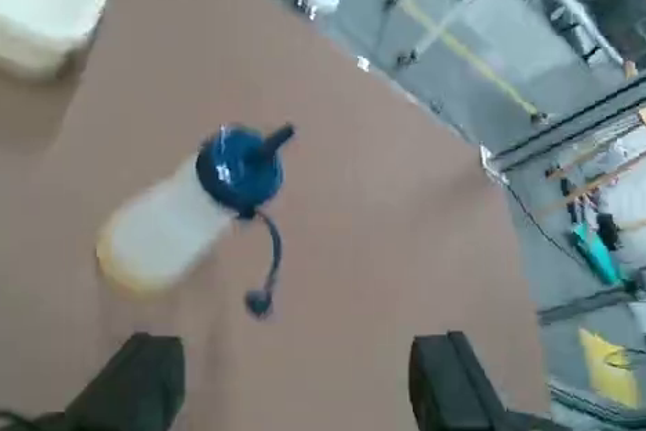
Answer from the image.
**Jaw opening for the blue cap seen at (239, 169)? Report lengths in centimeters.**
5.3 centimeters.

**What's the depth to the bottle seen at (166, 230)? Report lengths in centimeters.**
35.8 centimeters.

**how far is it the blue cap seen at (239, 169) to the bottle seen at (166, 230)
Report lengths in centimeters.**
8.0 centimeters.

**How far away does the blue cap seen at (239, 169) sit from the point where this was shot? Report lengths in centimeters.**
31.9 centimeters.

